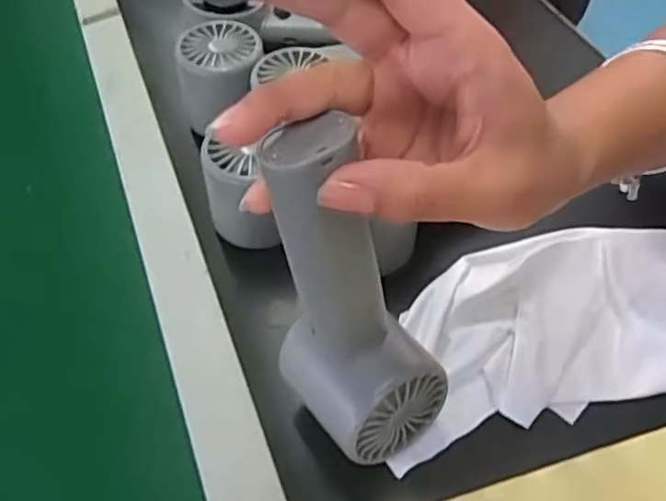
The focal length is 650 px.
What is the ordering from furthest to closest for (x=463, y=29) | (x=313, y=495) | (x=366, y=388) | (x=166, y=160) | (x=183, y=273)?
(x=166, y=160) > (x=183, y=273) > (x=313, y=495) > (x=366, y=388) > (x=463, y=29)

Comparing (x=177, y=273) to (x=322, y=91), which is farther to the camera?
(x=177, y=273)

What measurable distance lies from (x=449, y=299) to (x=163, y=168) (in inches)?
8.13

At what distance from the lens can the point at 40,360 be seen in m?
0.450

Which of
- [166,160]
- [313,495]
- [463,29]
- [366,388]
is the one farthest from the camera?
[166,160]

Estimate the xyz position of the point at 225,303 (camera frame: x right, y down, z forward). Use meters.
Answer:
(-0.060, 0.029, 0.365)

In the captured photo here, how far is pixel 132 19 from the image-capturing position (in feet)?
1.751

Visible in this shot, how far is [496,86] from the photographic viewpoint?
0.207 meters

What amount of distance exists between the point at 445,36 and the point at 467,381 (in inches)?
7.09

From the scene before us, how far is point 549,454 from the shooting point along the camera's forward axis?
29.8 cm

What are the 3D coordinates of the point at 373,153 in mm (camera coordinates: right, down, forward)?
(15, -36, 243)

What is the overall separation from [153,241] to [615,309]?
26.0 centimetres

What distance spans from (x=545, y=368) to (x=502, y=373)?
0.021 metres

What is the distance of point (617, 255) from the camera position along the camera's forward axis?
0.342m

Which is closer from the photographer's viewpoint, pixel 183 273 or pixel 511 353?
pixel 511 353

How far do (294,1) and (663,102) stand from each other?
0.633ft

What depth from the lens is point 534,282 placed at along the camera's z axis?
0.334 meters

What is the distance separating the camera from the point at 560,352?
321 millimetres

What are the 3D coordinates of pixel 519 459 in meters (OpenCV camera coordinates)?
(0.085, 0.095, 0.298)

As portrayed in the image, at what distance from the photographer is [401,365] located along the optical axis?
10.55 inches

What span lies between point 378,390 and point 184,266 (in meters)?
0.162

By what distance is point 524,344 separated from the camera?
324 mm

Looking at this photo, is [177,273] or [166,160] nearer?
[177,273]
